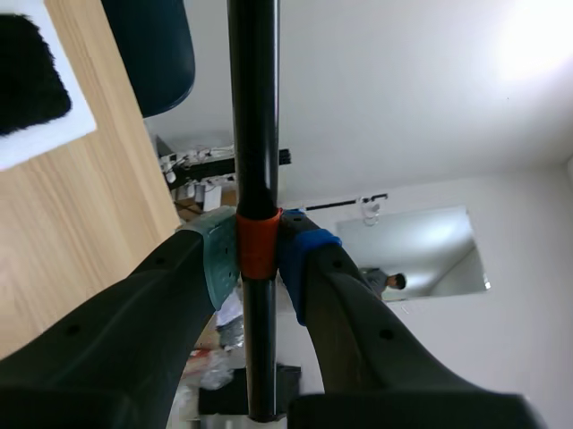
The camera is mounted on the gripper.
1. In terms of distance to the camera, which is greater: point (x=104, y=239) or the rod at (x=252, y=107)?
Point (x=104, y=239).
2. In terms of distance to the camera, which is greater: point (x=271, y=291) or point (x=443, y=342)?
Point (x=443, y=342).
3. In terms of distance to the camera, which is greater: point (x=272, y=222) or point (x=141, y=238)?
Point (x=141, y=238).
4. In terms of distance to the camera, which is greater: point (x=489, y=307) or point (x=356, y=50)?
Point (x=489, y=307).
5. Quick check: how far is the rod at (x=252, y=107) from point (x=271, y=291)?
~2.5 inches.
